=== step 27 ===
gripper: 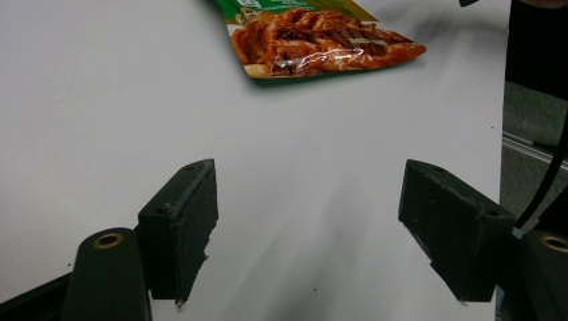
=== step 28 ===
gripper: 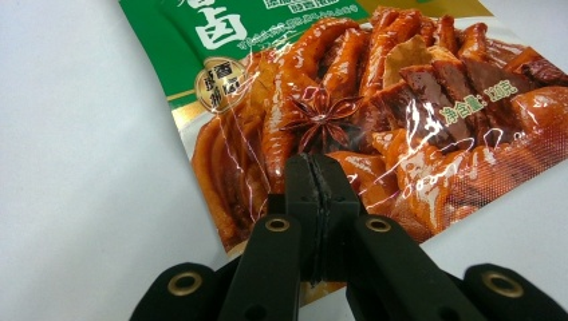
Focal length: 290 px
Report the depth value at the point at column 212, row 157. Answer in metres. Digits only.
0.12
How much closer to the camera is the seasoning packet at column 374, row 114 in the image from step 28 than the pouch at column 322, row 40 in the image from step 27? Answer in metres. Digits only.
0.13
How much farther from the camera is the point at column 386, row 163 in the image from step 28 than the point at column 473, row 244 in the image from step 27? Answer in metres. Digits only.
0.04
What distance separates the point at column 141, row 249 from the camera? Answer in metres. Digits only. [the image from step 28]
0.11
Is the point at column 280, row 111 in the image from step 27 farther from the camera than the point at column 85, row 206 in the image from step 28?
Yes.
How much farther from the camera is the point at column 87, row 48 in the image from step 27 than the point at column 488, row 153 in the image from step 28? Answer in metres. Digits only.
0.12
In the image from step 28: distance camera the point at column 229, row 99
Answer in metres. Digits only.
0.12
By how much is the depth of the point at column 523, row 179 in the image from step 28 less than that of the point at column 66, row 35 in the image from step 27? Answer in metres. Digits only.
0.13
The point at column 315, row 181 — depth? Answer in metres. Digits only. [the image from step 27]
0.17
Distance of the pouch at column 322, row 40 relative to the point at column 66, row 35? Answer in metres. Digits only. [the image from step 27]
0.22
